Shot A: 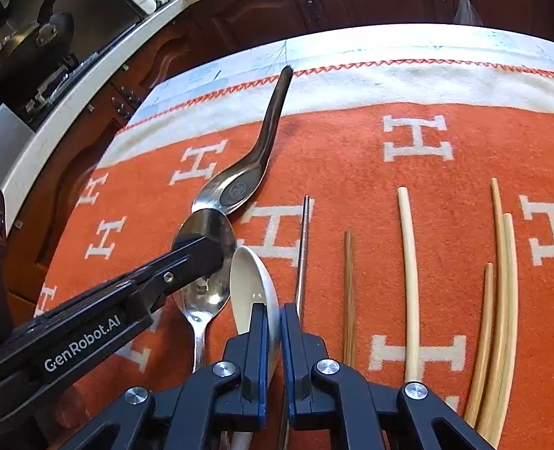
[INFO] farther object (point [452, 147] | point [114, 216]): point [114, 216]
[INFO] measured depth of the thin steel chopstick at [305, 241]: 0.156 meters
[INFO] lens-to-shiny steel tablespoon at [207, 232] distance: 0.157 meters
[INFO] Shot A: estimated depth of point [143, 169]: 0.266 meters
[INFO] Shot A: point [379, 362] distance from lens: 0.110 meters
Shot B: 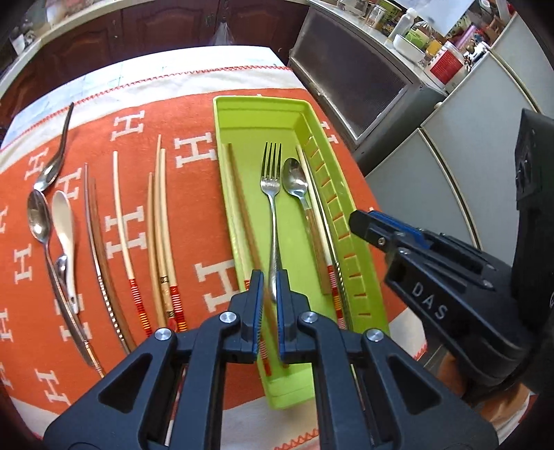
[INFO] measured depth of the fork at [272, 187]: 0.221 meters
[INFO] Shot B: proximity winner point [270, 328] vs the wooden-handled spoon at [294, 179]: point [270, 328]
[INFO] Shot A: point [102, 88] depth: 0.406 meters
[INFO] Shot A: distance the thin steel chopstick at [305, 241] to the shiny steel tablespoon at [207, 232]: 0.055 meters
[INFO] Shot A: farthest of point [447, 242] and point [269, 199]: point [269, 199]
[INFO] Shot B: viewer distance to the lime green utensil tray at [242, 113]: 0.228 meters
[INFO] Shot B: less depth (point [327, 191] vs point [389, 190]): point [327, 191]
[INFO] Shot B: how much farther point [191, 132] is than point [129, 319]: 0.086 meters
